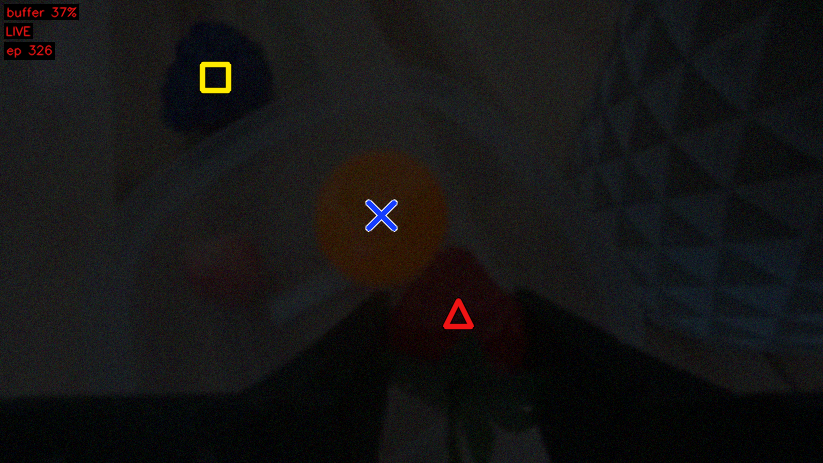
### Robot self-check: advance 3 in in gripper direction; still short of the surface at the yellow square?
yes

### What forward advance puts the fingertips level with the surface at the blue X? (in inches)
1.7 in

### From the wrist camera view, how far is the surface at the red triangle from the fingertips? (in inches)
0.9 in

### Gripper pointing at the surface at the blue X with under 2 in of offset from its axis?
yes

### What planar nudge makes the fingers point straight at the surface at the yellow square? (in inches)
left: 4.4 in, then up: 2.2 in

